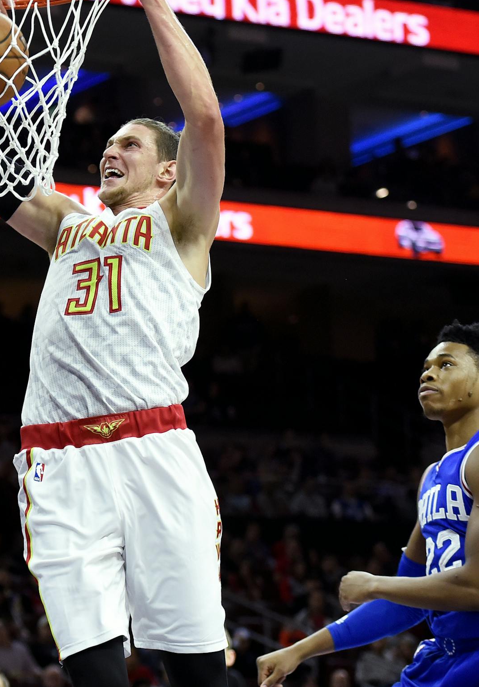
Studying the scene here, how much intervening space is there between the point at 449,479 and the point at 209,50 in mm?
13526

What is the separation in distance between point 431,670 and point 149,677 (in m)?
6.02

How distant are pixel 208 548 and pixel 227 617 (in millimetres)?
9716

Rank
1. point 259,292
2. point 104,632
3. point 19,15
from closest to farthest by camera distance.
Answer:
1. point 104,632
2. point 19,15
3. point 259,292

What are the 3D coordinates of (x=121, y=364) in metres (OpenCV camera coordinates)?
(-0.33, 0.06, 3.38)

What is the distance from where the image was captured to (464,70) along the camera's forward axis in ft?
65.1

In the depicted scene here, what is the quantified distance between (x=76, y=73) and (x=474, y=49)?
37.7ft

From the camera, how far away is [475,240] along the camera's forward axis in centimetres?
1490

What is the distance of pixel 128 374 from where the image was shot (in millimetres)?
3385

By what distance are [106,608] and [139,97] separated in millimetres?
17213

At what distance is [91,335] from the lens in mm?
3395

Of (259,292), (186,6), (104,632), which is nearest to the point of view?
(104,632)

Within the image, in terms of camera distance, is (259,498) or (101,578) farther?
(259,498)

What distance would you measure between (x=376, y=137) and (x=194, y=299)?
68.4ft

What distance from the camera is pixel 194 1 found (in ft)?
42.4

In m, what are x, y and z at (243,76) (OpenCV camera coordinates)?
(0.06, -4.30, 19.47)

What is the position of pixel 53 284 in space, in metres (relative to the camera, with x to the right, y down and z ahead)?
(-0.55, -0.17, 3.56)

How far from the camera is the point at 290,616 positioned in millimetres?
13274

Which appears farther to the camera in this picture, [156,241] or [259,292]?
[259,292]

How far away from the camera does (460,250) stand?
1482 cm

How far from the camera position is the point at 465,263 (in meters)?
14.8

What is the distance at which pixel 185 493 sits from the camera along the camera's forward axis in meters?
3.31

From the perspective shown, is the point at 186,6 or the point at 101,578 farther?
the point at 186,6
